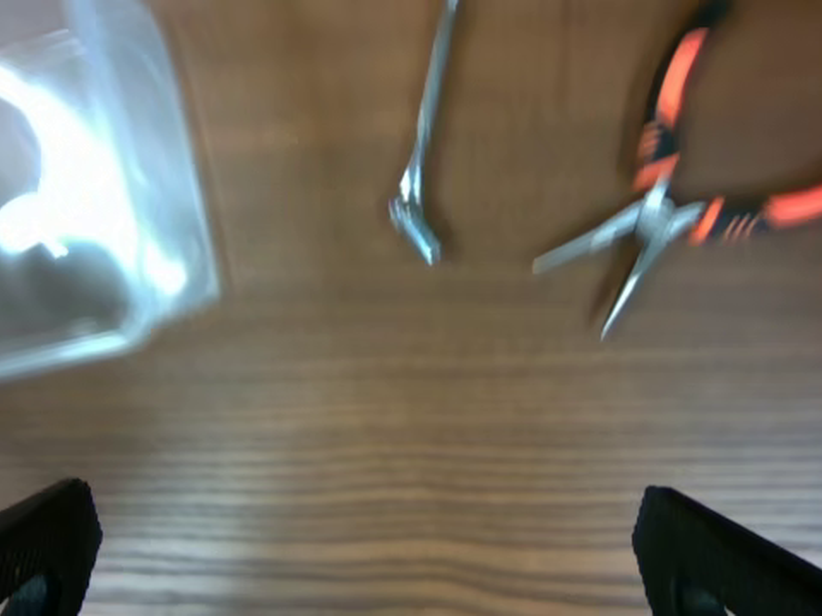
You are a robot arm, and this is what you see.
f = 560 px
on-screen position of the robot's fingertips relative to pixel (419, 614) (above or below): above
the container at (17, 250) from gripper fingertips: 0.32 m
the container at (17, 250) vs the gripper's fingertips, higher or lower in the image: higher
